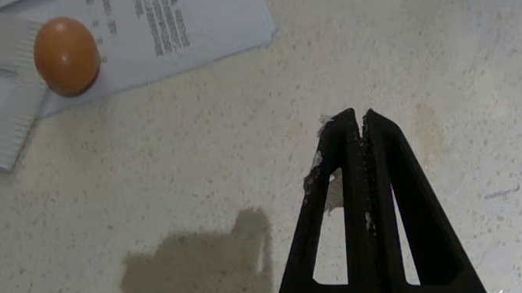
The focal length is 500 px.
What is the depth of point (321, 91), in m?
0.390
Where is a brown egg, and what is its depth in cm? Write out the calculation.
Pixel: (66, 51)
Edge pixels: (40, 74), (94, 38)
Span in the image = sqrt((94 - 40)^2 + (74 - 38)^2) = 65 px
True span: about 4.8 cm
Distance from the camera = focal length * true span / span in the image = 500 * 4.8 / 65 = 36.9 cm
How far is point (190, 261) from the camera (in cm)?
34.9
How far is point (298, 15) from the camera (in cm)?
41.6
